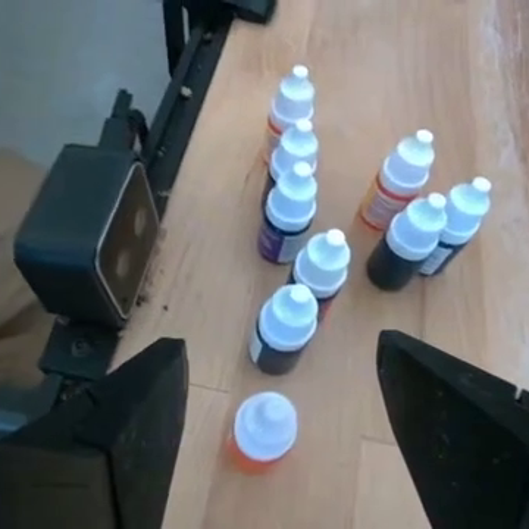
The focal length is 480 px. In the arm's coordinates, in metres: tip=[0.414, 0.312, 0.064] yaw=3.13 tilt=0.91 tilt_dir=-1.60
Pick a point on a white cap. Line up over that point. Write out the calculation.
White cap: pixel (268, 418)
Where the gripper would land: (276, 378)
Offset right in the picture ≈ -0.003 m
Offset up in the picture ≈ -0.011 m
Picture right, in the arm's axes = (cos(yaw), sin(yaw)) = (cos(3.13), sin(3.13)) = (-1.000, 0.012)
Picture up, in the arm's axes = (-sin(yaw), cos(yaw)) = (-0.012, -1.000)
Move = offset right × picture right + offset up × picture up = -0.003 × (-1.000, 0.012) + (-0.011) × (-0.012, -1.000) = (0.003, 0.011) m
Goal = tip + move = (0.414, 0.312) + (0.003, 0.011) = (0.417, 0.323) m
Distance to move = √(0.003² + 0.011²) = 0.011 m
Lined up to begin with (within 0.02 m)? 0.011 < 0.02, so yes
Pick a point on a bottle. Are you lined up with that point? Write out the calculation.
Bottle: pixel (469, 203)
Where the gripper would land: (276, 378)
Offset right in the picture ≈ 0.070 m
Offset up in the picture ≈ 0.065 m
Picture right, in the arm's axes = (cos(yaw), sin(yaw)) = (cos(3.13), sin(3.13)) = (-1.000, 0.012)
Picture up, in the arm's axes = (-sin(yaw), cos(yaw)) = (-0.012, -1.000)
Move = offset right × picture right + offset up × picture up = 0.070 × (-1.000, 0.012) + 0.065 × (-0.012, -1.000) = (-0.071, -0.064) m
Goal = tip + move = (0.414, 0.312) + (-0.071, -0.064) = (0.343, 0.248) m
Distance to move = √((-0.071)² + (-0.064)²) = 0.096 m
Lined up (within 0.02 m)? 0.096 ≥ 0.02, so no
